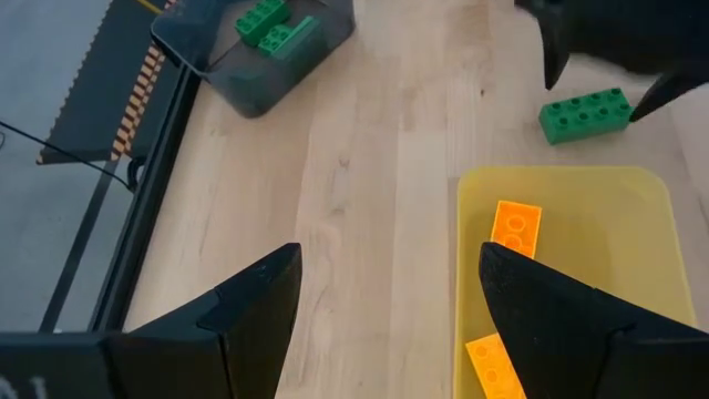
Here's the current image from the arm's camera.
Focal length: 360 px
What distance separates the yellow bin at (609, 243) from the camera?
Options: 27 cm | 17 cm | 43 cm
=> 27 cm
What width must the gripper clear to close on the green block at (584, 116)?
Options: 6 cm | 10 cm | 3 cm | 17 cm
=> 3 cm
